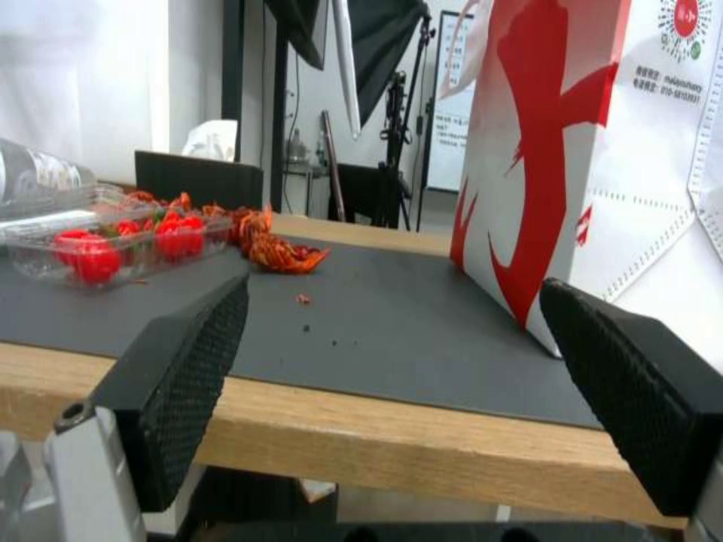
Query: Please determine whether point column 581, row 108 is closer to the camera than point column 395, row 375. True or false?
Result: False
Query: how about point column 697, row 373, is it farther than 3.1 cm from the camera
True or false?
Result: True
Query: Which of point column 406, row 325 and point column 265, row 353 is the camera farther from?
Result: Point column 406, row 325
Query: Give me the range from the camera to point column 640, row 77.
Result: Roughly 25 cm
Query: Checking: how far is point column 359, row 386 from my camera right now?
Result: Roughly 21 cm
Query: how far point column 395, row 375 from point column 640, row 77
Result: Roughly 22 cm
